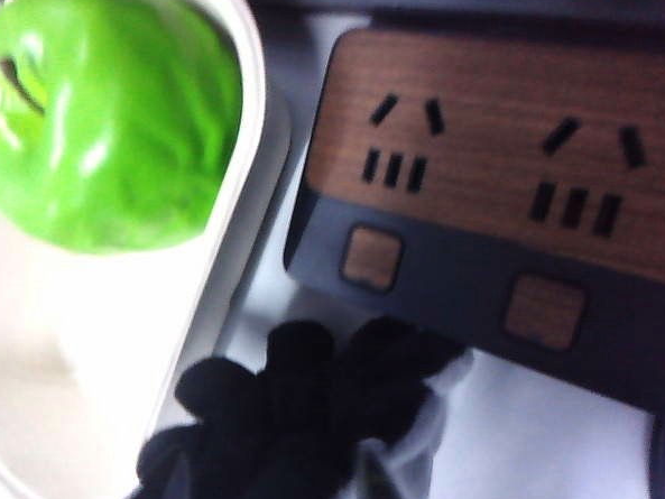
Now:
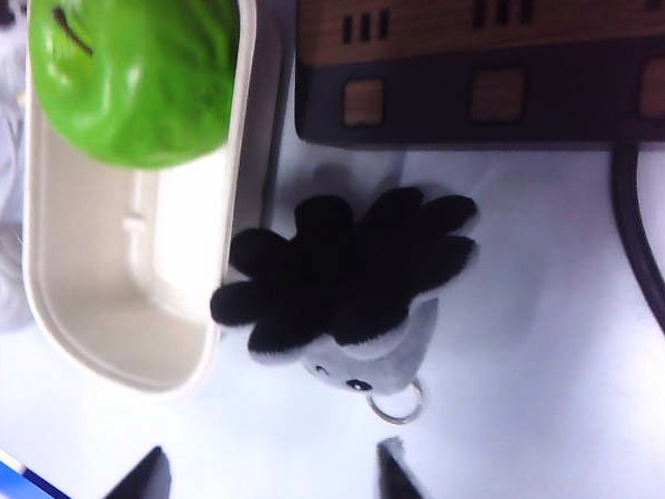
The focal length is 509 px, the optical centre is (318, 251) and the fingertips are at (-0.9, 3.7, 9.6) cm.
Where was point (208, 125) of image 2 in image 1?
[176, 227]
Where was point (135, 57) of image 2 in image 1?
[94, 144]
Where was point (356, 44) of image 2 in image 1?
[377, 186]
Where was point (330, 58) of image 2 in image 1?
[342, 192]
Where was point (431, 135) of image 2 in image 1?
[448, 327]
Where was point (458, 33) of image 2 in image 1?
[508, 218]
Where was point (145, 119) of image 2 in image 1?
[92, 219]
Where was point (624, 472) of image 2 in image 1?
out of view
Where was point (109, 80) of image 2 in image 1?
[56, 160]
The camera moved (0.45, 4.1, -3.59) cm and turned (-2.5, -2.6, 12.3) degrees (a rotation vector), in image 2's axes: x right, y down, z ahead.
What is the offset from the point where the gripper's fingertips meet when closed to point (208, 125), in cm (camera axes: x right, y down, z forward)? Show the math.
In image 1: (176, 227)
Lens distortion: small
Without the rotation = (176, 227) rotated by (2.5, 2.6, -12.3) degrees = (196, 233)
Parallax in y = 233 - 125 = 108 px
Pixels from centre = 233 - 251 = -18 px
Depth = (focal length × move down - pixels from centre × move ahead) / parallax = (509 × 4.1 - (-18) × (-3.59)) / 108 = (2086.9 - 64.62) / 108 = 2022.28 / 108 = 18.7 cm
Right of the camera = (x - centre x) × depth / focal length = (208 - 318) × 18.7 / 509 = -4.0 cm
Down from the camera = (y - centre y) × depth / focal length = (125 - 251) × 18.7 / 509 = -4.6 cm
From the fingertips = (right, down, depth) - fingertips = (-4.0, -4.6, 18.7) - (-0.9, 3.7, 9.6) = (-3.1, -8.3, 9.1) cm
Between the fingers? no
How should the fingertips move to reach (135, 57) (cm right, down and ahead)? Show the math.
In image 1: (94, 144)
Lens distortion: small
Without the rotation = (94, 144) rotated by (2.5, 2.6, -12.3) degrees = (100, 170)
Parallax in y = 170 - 57 = 113 px
Pixels from centre = 170 - 251 = -81 px
Depth = (focal length × move down - pixels from centre × move ahead) / parallax = (509 × 4.1 - (-81) × (-3.59)) / 113 = (2086.9 - 290.79) / 113 = 1796.11 / 113 = 15.9 cm
Right of the camera = (x - centre x) × depth / focal length = (135 - 318) × 15.9 / 509 = -5.7 cm
Down from the camera = (y - centre y) × depth / focal length = (57 - 251) × 15.9 / 509 = -6.1 cm
From the fingertips = (right, down, depth) - fingertips = (-5.7, -6.1, 15.9) - (-0.9, 3.7, 9.6) = (-4.8, -9.8, 6.3) cm
Between the fingers? no
